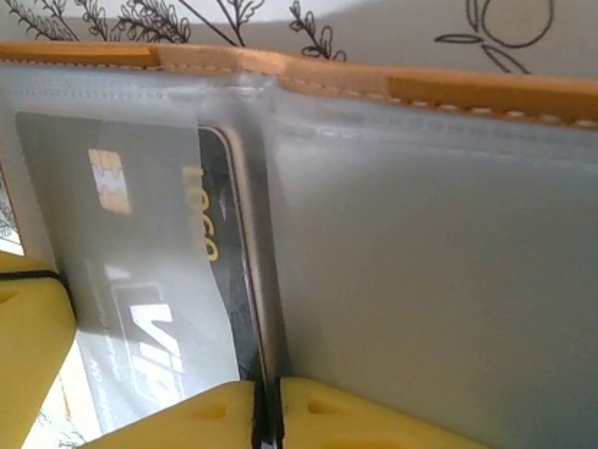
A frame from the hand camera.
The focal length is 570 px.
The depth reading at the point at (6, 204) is 5.9 inches.
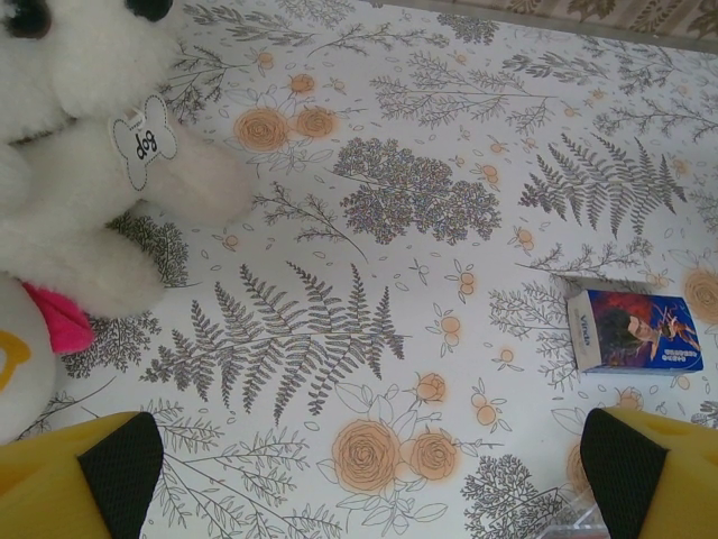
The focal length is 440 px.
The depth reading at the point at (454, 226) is 12.7 inches.
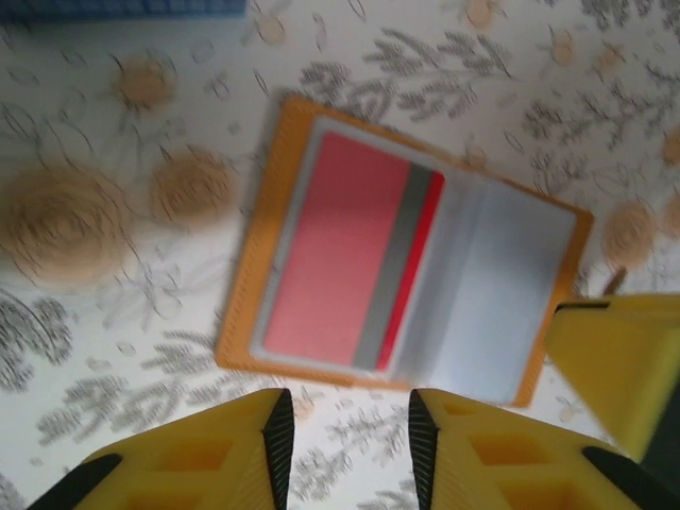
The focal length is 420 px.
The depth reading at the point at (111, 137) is 5.4 inches.
